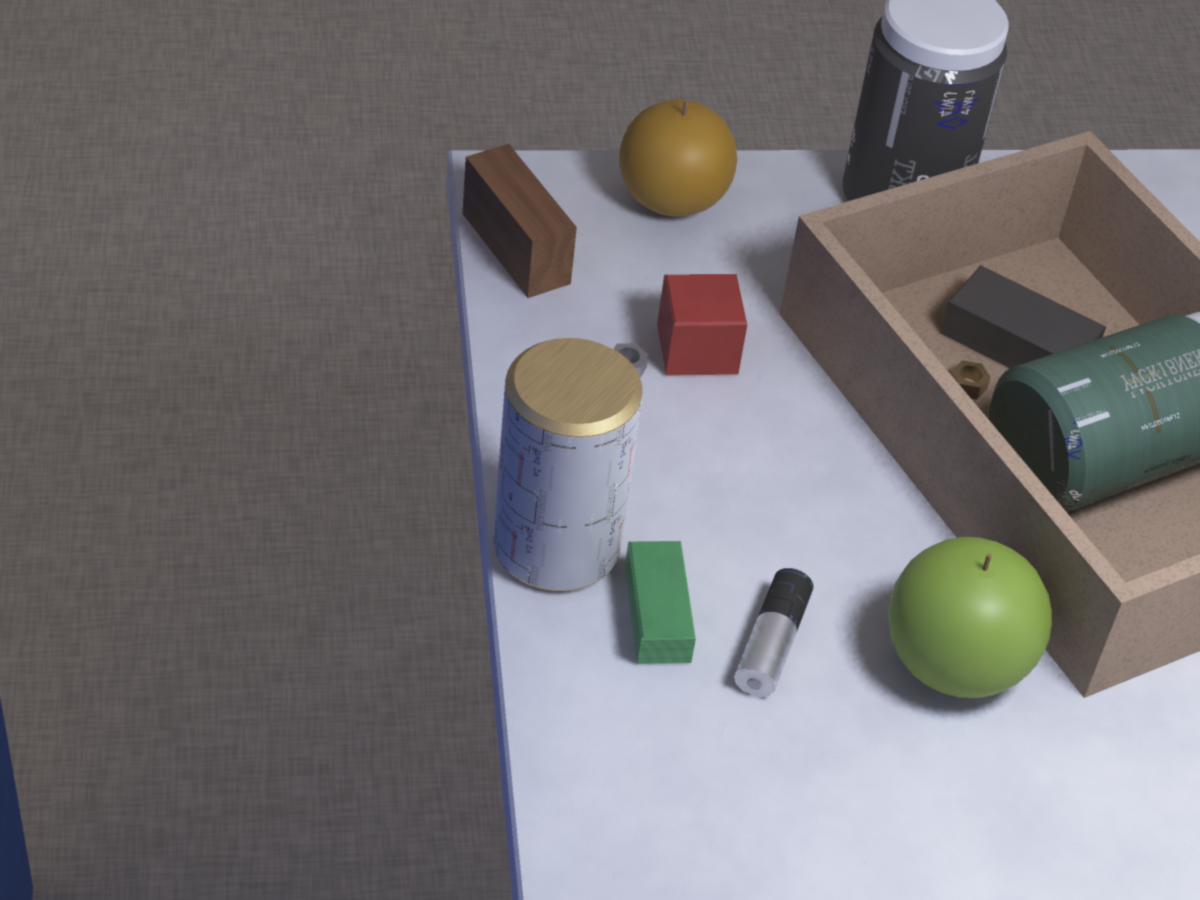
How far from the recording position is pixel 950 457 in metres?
1.194

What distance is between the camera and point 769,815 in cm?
108.1

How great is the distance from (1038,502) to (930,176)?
0.278m

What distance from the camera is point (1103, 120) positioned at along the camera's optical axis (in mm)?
2807

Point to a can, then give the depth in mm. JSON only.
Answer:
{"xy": [565, 462], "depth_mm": 1089}

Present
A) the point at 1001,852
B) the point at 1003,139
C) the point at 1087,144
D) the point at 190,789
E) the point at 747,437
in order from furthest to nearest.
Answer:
the point at 1003,139
the point at 190,789
the point at 1087,144
the point at 747,437
the point at 1001,852

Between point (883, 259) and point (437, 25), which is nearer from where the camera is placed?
point (883, 259)

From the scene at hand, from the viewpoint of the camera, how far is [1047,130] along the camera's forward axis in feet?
9.135

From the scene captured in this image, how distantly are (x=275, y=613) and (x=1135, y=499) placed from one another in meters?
1.117

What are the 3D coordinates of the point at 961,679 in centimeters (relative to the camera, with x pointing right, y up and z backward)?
(17.3, -11.0, -110.1)

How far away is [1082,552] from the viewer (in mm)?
1111

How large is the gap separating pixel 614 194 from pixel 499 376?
0.173 m

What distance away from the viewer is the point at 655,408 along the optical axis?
1259 millimetres

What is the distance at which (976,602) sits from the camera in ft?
3.578

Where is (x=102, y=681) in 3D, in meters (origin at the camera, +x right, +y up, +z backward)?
(-0.456, -0.212, -2.103)

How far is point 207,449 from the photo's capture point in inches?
90.94

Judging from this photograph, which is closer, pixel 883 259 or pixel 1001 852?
pixel 1001 852

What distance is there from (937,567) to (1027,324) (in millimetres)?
234
